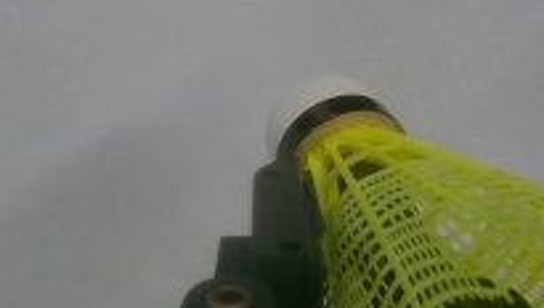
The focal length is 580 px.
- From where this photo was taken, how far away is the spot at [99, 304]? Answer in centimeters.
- About 14.9 cm from the camera.
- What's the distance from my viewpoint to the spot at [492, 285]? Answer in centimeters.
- About 7.5 cm from the camera.
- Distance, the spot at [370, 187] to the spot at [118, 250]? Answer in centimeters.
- I get 9.0 cm.
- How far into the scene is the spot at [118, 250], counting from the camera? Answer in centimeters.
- The camera is 15.8 cm from the spot at [118, 250].
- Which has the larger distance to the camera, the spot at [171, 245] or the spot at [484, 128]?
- The spot at [484, 128] is the more distant one.
